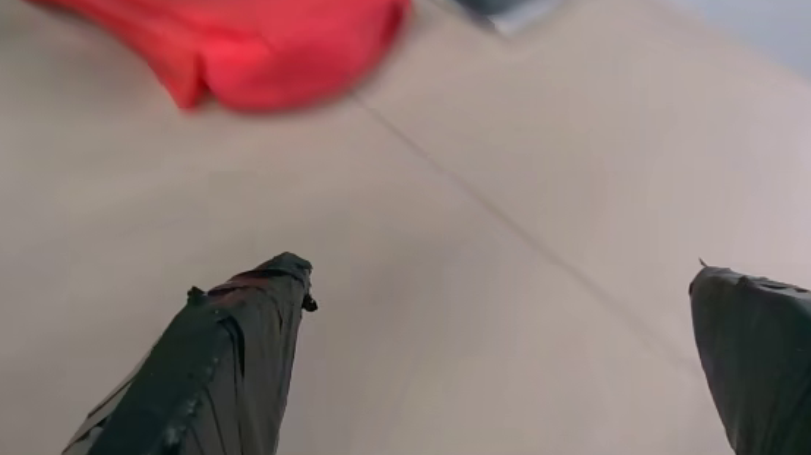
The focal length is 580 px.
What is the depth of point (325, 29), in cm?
33.0
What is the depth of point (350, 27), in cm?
34.7
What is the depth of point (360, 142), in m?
0.326
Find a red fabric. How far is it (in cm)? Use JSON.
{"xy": [262, 15], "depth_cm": 32.4}
